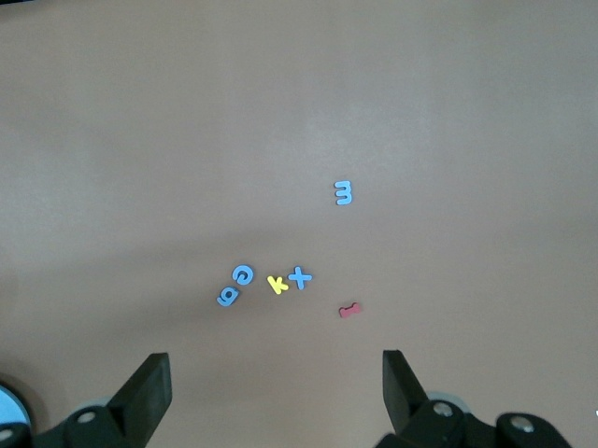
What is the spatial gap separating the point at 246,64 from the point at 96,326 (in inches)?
19.10

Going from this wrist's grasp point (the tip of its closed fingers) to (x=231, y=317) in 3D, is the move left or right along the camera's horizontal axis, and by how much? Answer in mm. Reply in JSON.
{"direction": "left", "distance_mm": 104}

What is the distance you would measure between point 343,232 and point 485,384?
1.189 feet

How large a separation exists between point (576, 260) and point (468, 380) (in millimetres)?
269

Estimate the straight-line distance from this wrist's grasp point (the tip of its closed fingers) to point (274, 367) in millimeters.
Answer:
476

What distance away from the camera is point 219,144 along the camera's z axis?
56.5cm

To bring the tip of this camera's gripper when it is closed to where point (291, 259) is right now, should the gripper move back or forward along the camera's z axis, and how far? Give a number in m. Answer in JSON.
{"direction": "forward", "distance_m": 0.423}

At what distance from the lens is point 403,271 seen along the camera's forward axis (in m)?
0.592

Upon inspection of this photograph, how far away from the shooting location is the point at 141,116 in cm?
55.7

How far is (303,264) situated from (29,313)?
1.491ft

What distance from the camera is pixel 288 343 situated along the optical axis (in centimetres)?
60.1

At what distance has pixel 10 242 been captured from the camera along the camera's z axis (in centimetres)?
57.3

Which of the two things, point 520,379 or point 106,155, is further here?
point 520,379

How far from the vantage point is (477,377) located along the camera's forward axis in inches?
24.21

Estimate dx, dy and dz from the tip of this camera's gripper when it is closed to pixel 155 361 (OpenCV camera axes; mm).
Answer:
(-47, -6, -21)

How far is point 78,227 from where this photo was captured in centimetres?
57.3

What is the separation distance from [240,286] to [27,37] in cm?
49.7

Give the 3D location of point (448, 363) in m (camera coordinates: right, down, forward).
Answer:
(0.252, 0.235, 0.611)

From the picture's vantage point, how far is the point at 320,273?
23.21 inches

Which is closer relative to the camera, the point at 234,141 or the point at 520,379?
the point at 234,141

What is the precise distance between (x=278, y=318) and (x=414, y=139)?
36.2 centimetres

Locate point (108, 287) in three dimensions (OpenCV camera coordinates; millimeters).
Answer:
(-312, 100, 584)

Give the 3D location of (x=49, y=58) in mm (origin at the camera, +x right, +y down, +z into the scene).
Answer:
(-382, -255, 545)

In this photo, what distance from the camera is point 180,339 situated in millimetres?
595
